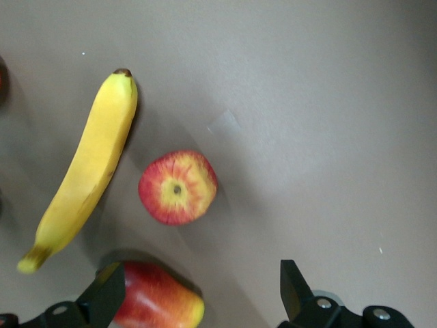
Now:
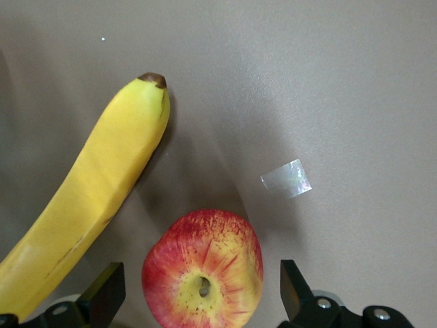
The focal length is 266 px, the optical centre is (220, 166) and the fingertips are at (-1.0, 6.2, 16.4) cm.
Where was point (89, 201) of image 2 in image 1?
[96, 160]
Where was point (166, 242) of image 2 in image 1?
[149, 167]
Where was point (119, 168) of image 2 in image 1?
[112, 133]
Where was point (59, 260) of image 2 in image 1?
[83, 202]
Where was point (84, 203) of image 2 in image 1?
[93, 162]
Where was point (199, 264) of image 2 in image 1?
[170, 173]
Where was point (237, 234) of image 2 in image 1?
[191, 156]
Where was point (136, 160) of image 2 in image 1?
[122, 126]
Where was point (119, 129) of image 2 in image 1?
[107, 107]
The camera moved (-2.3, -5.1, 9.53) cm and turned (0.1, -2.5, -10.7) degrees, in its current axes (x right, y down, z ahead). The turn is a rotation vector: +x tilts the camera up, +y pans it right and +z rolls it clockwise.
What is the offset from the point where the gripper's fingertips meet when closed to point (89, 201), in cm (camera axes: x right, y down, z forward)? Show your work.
Same point in image 1: (96, 160)
Lens distortion: small
Corrected for the turn = (96, 160) rotated by (-0.1, 2.5, 10.7) degrees = (113, 139)
Parallax in y = 139 - 201 = -62 px
Pixels from centre = 139 - 166 = -27 px
Depth = (focal length * move down - pixels from centre * move ahead) / parallax = (266 * (-5.1) - (-27) * 9.53) / (-62) = (-1356.6 - (-257.31)) / (-62) = -1099.29 / (-62) = 17.7 cm
Right of the camera = (x - centre x) * depth / focal length = (89 - 220) * 17.7 / 266 = -8.7 cm
Down from the camera = (y - centre y) * depth / focal length = (201 - 166) * 17.7 / 266 = 2.3 cm
From the fingertips = (right, down, depth) - fingertips = (-8.7, 2.3, 17.7) - (-1.0, 6.2, 16.4) = (-7.7, -3.9, 1.3) cm
Would closing now pinch that exact spot? no
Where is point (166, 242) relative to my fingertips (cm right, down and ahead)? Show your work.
Same point in image 1: (149, 167)
Lens distortion: small
Corrected for the turn = (149, 167) rotated by (-0.1, 2.5, 10.7) degrees = (162, 155)
Parallax in y = 155 - 242 = -87 px
Pixels from centre = 155 - 166 = -11 px
Depth = (focal length * move down - pixels from centre * move ahead) / parallax = (266 * (-5.1) - (-11) * 9.53) / (-87) = (-1356.6 - (-104.83)) / (-87) = -1251.77 / (-87) = 14.4 cm
Right of the camera = (x - centre x) * depth / focal length = (166 - 220) * 14.4 / 266 = -2.9 cm
Down from the camera = (y - centre y) * depth / focal length = (242 - 166) * 14.4 / 266 = 4.1 cm
From the fingertips = (right, down, depth) - fingertips = (-2.9, 4.1, 14.4) - (-1.0, 6.2, 16.4) = (-1.9, -2.1, -2.0) cm
Would closing now pinch that exact spot? no
